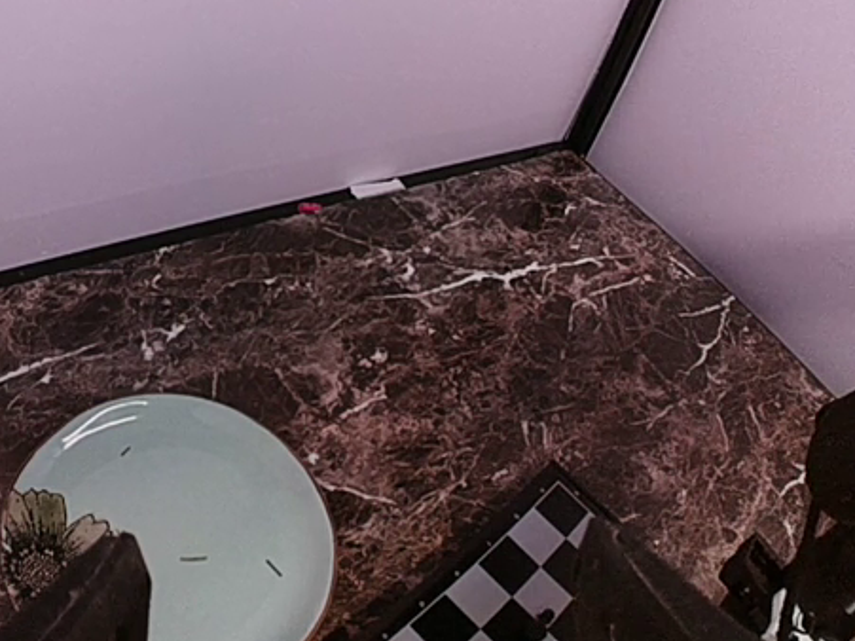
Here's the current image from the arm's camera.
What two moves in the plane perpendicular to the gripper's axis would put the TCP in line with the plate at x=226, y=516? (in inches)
Move 3 inches left and 9 inches down.
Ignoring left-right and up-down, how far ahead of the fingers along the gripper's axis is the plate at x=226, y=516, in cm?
The plate at x=226, y=516: 20 centimeters.
